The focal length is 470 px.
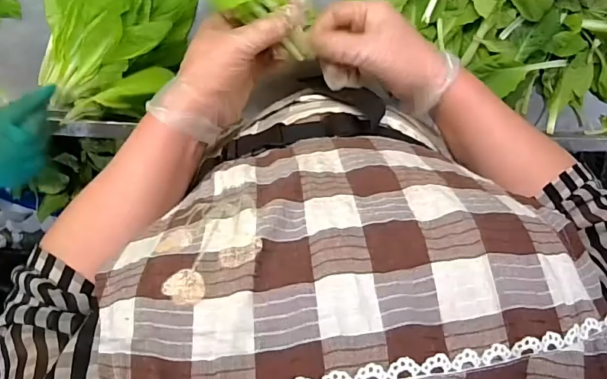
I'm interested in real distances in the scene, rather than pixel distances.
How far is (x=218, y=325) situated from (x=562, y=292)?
0.547ft

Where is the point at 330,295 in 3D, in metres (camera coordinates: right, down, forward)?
(0.013, 0.050, 0.216)

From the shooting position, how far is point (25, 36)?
461 mm

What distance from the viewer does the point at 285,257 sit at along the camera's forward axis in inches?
9.15

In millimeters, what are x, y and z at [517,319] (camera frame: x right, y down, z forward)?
(99, 64, 198)

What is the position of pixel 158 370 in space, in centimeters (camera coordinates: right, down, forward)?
(-6.2, 8.3, 19.0)

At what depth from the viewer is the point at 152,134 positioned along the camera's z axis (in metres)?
0.35

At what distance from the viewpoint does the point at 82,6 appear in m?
0.42

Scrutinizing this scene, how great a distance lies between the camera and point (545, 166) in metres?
0.35

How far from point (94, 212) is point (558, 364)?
0.32 m

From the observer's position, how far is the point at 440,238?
23.3 centimetres

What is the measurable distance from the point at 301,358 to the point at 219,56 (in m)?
0.25

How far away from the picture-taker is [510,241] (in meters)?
0.23

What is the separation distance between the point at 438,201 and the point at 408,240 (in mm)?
37

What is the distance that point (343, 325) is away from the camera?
20.6 cm

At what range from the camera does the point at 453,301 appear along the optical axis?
214 mm
